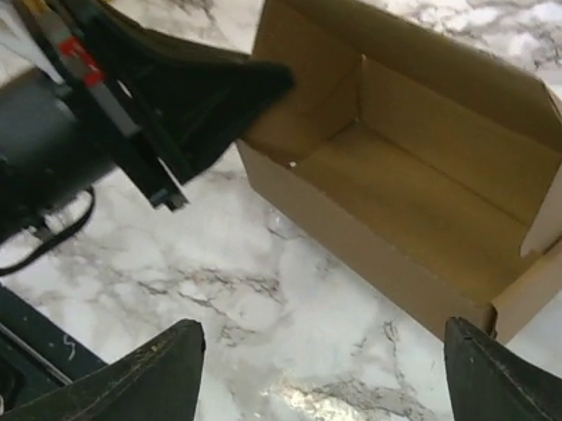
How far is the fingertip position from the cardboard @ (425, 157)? 21.4 centimeters.
